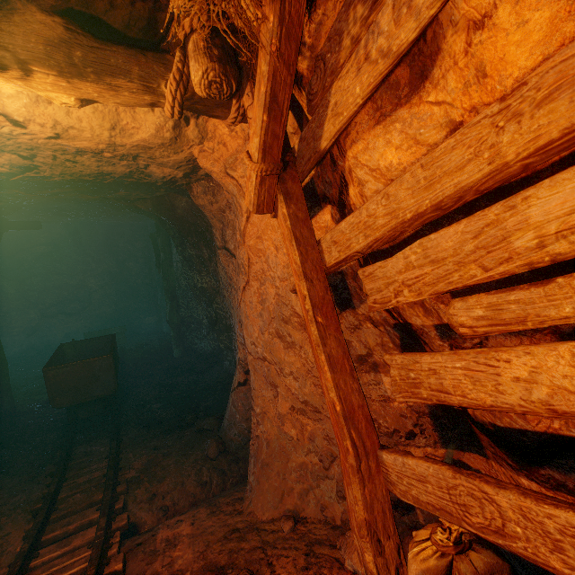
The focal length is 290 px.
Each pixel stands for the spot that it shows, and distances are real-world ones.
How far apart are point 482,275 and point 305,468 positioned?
9.19 feet

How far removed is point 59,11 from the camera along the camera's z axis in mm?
2119

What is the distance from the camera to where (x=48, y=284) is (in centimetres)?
1038

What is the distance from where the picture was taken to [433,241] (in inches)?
47.9

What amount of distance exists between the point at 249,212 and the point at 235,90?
54.7 inches

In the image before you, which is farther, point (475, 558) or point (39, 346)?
point (39, 346)

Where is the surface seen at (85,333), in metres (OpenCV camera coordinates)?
(-6.47, 1.48, 9.22)

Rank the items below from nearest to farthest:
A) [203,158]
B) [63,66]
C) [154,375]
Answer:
[63,66]
[203,158]
[154,375]

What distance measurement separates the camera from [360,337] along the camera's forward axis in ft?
8.03

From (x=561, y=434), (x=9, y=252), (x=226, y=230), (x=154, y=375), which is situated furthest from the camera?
(x=9, y=252)

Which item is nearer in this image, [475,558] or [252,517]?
[475,558]

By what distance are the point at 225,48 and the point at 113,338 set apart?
6.08 meters

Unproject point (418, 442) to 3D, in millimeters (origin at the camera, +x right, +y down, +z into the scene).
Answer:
(993, 1177, 2184)

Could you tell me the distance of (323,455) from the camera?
9.53 ft

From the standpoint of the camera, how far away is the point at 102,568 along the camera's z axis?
8.68 ft

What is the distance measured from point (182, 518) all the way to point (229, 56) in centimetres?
461

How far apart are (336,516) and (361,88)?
134 inches

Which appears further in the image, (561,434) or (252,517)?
(252,517)

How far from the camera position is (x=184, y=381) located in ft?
24.2

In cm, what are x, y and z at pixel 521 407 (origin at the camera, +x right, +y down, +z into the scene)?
(82, 42, 101)

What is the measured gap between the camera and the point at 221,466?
4355 mm

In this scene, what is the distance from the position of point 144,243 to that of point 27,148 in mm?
9166

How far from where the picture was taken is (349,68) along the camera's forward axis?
1.47 metres
